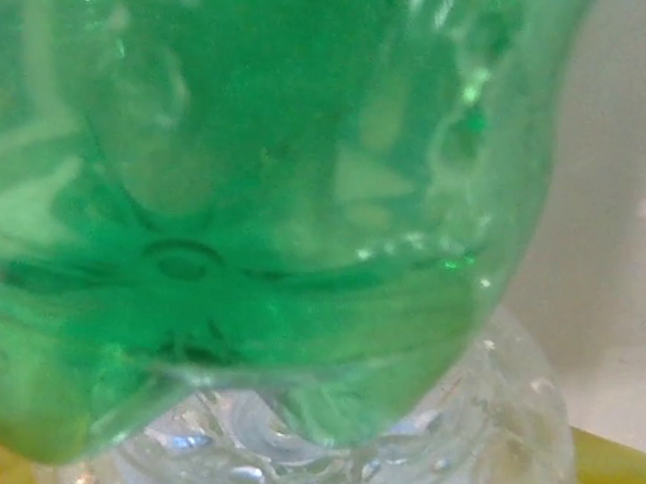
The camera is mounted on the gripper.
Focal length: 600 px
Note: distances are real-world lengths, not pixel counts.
### How far from the spot at [636, 318] is the spot at [613, 136]? No need to be exact. Tell me briefly.
My estimate is 3 centimeters.

### Any idea how far the spot at [589, 245] is from the spot at [637, 282]? No need to be exact. Tell me briefly.
Close to 1 centimeter.

### How far is the spot at [592, 404] from me, looking through this camera? No need to be exact. Tell me briefly.
Roughly 10 centimeters.

### Any idea how far the spot at [592, 404] is from the spot at [613, 289]? No need to be exact. Tell me briefly.
Estimated: 2 centimeters.

